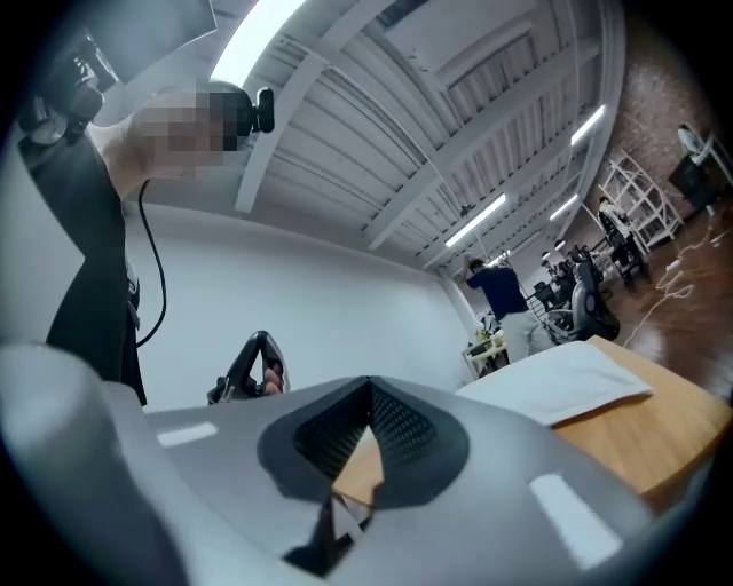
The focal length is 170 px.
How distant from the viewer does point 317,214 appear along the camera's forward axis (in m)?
2.043

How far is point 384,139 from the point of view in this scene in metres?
1.465

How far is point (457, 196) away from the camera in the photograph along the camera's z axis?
257.4cm

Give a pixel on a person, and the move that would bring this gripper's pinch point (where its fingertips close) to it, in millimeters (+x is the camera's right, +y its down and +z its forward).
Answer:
(499, 287), offset (1314, -96, 1363)

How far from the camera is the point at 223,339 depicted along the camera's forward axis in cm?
90.3

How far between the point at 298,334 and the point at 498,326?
3504mm

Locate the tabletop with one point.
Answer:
[641,440]

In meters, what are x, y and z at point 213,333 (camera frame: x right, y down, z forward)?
(-0.986, 0.265, 0.873)

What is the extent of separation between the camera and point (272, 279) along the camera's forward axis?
137.5cm

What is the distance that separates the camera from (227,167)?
1.137 m

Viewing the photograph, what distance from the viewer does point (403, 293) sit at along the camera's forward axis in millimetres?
2776

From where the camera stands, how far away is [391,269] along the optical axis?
116.03 inches

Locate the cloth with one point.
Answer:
(561, 382)

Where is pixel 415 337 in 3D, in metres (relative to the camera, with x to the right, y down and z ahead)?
(0.650, 0.618, 2.291)

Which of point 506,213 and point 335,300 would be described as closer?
point 335,300

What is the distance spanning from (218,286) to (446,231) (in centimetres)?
382.4

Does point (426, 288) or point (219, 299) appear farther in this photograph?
point (426, 288)

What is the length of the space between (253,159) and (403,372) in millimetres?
2437

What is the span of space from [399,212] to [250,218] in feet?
5.643

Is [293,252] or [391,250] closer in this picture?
[293,252]
